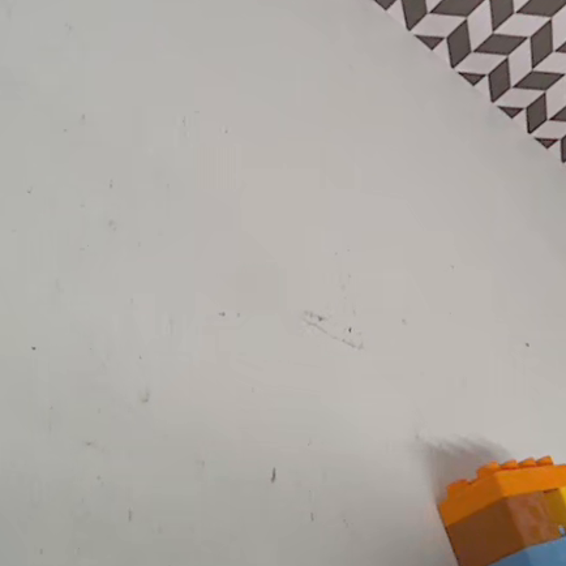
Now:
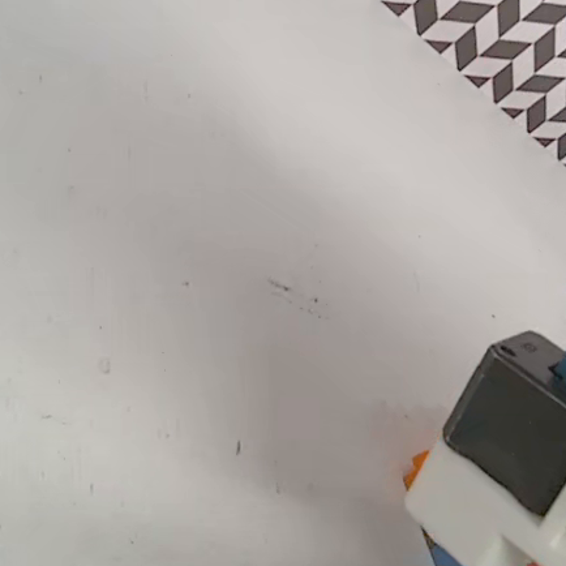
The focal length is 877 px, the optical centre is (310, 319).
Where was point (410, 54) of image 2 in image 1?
[443, 86]
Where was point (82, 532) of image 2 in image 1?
[121, 558]
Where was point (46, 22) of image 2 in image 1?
[88, 62]
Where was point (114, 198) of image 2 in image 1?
[152, 232]
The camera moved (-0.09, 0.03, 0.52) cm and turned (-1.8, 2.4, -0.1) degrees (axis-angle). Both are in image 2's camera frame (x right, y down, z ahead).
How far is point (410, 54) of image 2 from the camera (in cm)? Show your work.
In image 1: (443, 86)
Lens distortion: small, but non-square pixels can throw off triangulation
Depth ~ 60.0 cm
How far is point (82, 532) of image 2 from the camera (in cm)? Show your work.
In image 1: (121, 558)
Lens distortion: small, but non-square pixels can throw off triangulation
Depth ~ 23.8 cm
